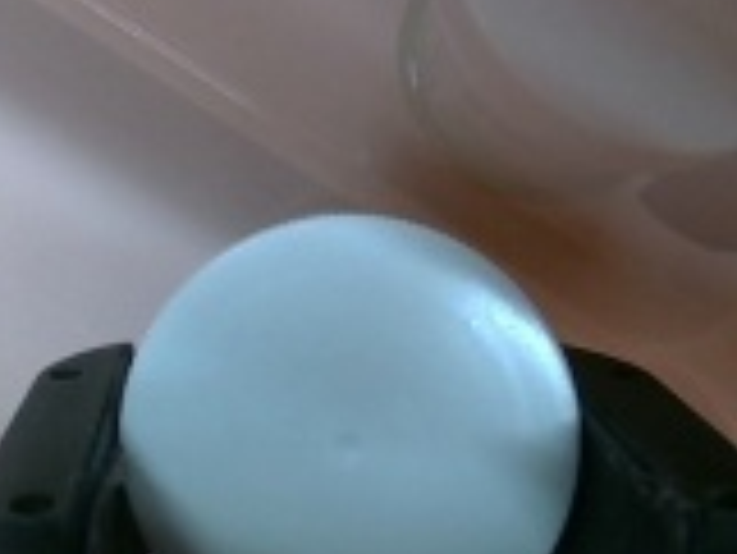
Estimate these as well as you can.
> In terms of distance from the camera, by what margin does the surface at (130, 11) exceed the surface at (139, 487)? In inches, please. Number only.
2.6
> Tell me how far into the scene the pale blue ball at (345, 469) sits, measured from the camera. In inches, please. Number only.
3.3
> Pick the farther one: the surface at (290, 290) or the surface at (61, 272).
surface at (61, 272)
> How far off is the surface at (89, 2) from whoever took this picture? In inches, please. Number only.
6.0
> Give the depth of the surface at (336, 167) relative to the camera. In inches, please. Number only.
6.2
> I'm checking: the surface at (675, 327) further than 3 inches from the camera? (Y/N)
Y
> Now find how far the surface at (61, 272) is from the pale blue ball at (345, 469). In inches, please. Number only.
3.3
